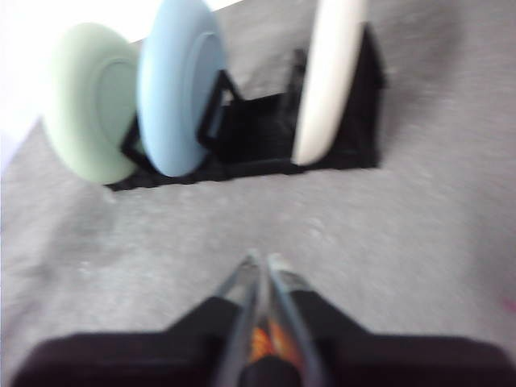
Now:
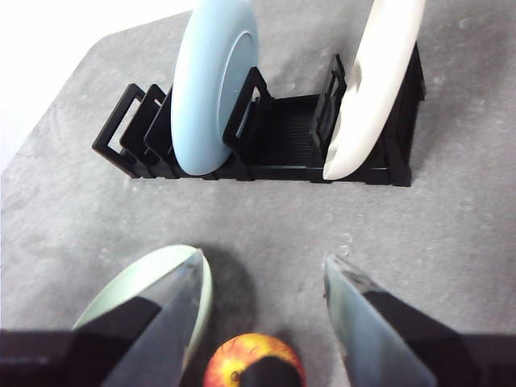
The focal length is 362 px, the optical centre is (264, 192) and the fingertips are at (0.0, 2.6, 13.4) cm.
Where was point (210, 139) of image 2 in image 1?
[183, 140]
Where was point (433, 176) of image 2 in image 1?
[394, 157]
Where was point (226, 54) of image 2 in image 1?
[189, 53]
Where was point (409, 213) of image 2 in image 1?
[375, 193]
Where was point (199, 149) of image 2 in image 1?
[171, 147]
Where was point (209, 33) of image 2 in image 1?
[170, 32]
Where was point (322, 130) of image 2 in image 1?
[291, 121]
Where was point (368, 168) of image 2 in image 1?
[337, 155]
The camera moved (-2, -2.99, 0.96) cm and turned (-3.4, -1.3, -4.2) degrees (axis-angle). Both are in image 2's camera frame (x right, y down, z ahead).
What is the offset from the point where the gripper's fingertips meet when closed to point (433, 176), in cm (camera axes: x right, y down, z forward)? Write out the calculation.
Match in image 1: (394, 157)
Lens distortion: small
Without the rotation = (394, 157) rotated by (3.4, 1.3, 4.2) degrees = (407, 145)
Parallax in y = 145 - 176 = -31 px
Pixels from centre = 145 - 192 = -47 px
Depth = (focal length * move down - pixels from centre * move ahead) / parallax = (362 * (-2.99) - (-47) * 0.96) / (-31) = (-1082.38 - (-45.12)) / (-31) = -1037.26 / (-31) = 33.5 cm
Right of the camera = (x - centre x) * depth / focal length = (433 - 264) * 33.5 / 362 = 15.6 cm
Down from the camera = (y - centre y) * depth / focal length = (176 - 192) * 33.5 / 362 = -1.5 cm
Offset = (right, down, depth) - fingertips = (15.6, -1.5, 33.5) - (0.0, 2.6, 13.4) = (15.6, -4.1, 20.1) cm
Between the fingers? no
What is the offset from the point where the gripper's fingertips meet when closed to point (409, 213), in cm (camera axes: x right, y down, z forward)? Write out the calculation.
Match in image 1: (375, 193)
Lens distortion: small
Without the rotation = (375, 193) rotated by (3.4, 1.3, 4.2) degrees = (385, 180)
Parallax in y = 180 - 213 = -33 px
Pixels from centre = 180 - 192 = -12 px
Depth = (focal length * move down - pixels from centre * move ahead) / parallax = (362 * (-2.99) - (-12) * 0.96) / (-33) = (-1082.38 - (-11.52)) / (-33) = -1070.86 / (-33) = 32.5 cm
Right of the camera = (x - centre x) * depth / focal length = (409 - 264) * 32.5 / 362 = 13.0 cm
Down from the camera = (y - centre y) * depth / focal length = (213 - 192) * 32.5 / 362 = 1.9 cm
Offset = (right, down, depth) - fingertips = (13.0, 1.9, 32.5) - (0.0, 2.6, 13.4) = (13.0, -0.7, 19.1) cm
Between the fingers? no
